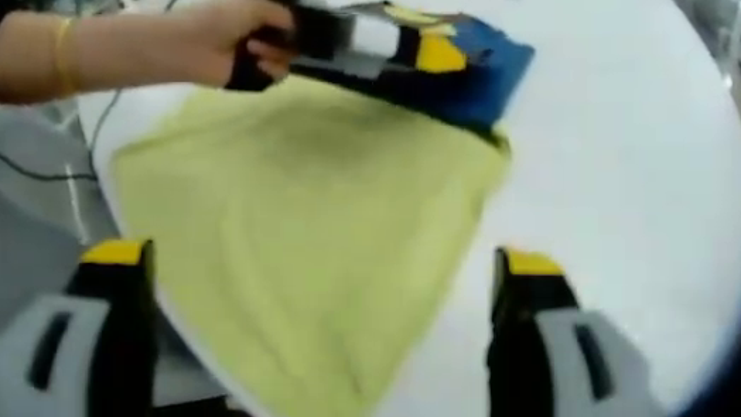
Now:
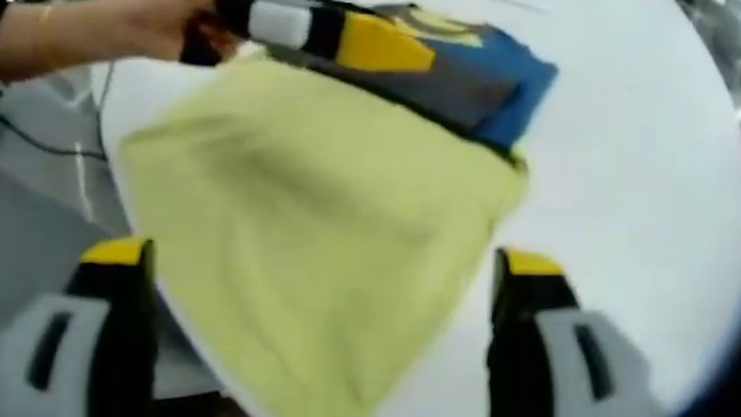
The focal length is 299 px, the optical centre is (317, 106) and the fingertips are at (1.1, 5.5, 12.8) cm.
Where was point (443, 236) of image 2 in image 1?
[431, 223]
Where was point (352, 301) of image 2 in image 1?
[347, 297]
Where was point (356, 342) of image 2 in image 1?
[352, 340]
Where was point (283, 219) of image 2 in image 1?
[277, 217]
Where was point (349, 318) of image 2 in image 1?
[345, 315]
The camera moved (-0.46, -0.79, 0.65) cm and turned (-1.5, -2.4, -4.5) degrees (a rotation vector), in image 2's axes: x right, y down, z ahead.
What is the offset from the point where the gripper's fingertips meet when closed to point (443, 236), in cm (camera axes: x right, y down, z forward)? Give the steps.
Match in image 1: (431, 223)
Lens distortion: too large to triangulate
Estimated depth ≈ 16.6 cm
Right of the camera ≈ 8.1 cm
Down from the camera ≈ 8.3 cm
Offset = (right, down, depth) − fingertips = (8.1, 8.3, 16.6) − (1.1, 5.5, 12.8) = (7.0, 2.8, 3.8) cm
Would closing now pinch that exact spot? no
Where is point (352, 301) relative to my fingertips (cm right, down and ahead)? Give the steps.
Match in image 1: (347, 297)
Lens distortion: too large to triangulate
Estimated depth ≈ 15.0 cm
Right of the camera ≈ 2.1 cm
Down from the camera ≈ 11.7 cm
Offset = (right, down, depth) − fingertips = (2.1, 11.7, 15.0) − (1.1, 5.5, 12.8) = (1.0, 6.2, 2.2) cm
Would closing now pinch that exact spot? no
